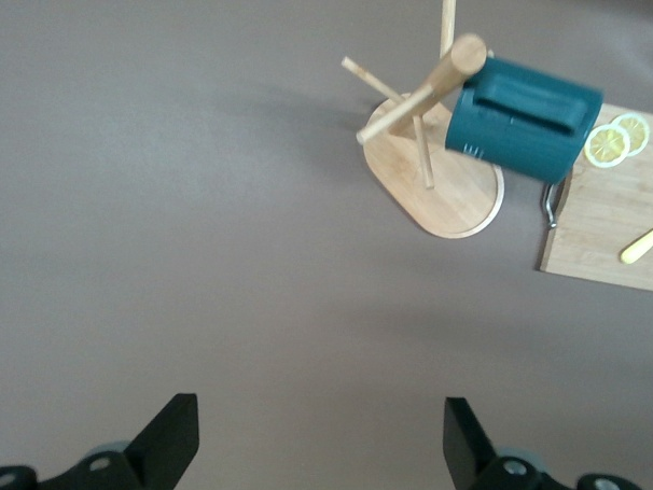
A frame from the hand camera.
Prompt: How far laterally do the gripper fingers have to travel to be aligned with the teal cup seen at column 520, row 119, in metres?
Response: right 0.14 m

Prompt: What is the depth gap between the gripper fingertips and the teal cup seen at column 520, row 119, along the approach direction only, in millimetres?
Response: 153 mm

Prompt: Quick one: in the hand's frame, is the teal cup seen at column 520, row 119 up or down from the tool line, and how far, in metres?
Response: up 0.15 m

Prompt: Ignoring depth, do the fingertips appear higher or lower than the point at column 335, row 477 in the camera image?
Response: higher

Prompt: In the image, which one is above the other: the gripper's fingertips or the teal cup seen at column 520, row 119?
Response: the teal cup seen at column 520, row 119

